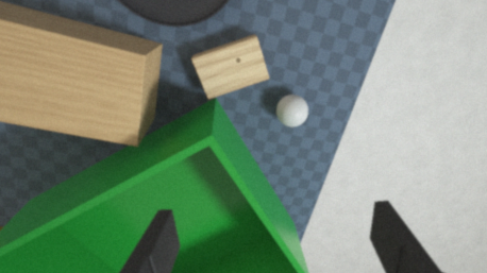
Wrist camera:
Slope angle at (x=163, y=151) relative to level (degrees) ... 90°
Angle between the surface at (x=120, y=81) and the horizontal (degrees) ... 0°
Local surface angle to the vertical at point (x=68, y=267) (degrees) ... 0°
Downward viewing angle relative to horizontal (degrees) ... 67°
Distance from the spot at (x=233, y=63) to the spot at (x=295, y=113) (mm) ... 91 millimeters
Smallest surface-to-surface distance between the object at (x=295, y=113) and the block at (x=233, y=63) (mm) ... 32 millimeters
